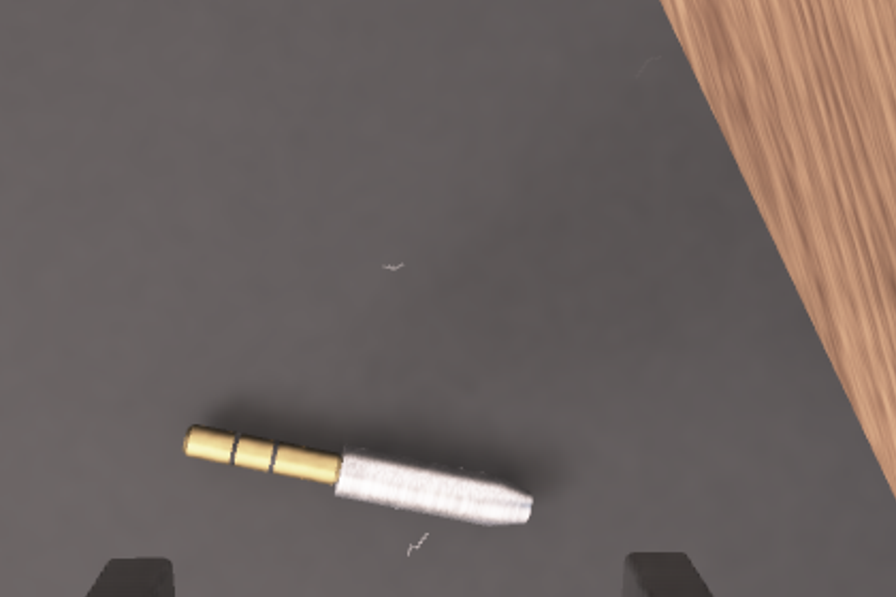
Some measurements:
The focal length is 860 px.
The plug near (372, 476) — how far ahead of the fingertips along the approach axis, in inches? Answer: around 1.2 inches
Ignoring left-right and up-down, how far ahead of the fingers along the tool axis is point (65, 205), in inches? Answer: around 1.5 inches
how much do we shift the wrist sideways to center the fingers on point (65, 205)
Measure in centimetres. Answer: 6.1 centimetres to the left
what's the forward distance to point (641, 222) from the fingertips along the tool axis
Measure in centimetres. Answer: around 4.4 centimetres
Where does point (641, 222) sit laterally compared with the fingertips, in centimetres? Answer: 4.7 centimetres to the right
